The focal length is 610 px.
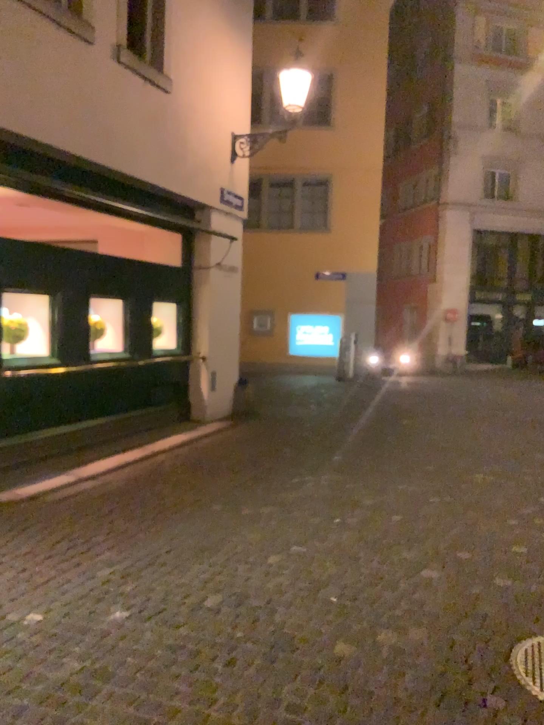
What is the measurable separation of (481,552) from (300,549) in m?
1.19

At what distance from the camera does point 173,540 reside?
13.8 ft

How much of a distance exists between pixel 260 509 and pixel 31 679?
2.46m

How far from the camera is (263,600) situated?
328 centimetres

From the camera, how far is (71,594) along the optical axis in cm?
337

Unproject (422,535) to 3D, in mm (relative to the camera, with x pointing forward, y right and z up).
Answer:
(4281, 1059, -1266)

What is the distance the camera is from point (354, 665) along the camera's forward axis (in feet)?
8.82

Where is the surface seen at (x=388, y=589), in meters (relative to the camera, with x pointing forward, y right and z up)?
(3.44, 0.66, -1.32)

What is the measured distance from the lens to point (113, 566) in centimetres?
376

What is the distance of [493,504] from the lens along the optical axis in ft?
16.2

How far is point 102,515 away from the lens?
15.4ft

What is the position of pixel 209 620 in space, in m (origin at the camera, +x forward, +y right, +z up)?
(3.07, -0.31, -1.33)

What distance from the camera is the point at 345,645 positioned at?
112 inches

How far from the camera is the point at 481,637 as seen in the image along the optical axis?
297cm
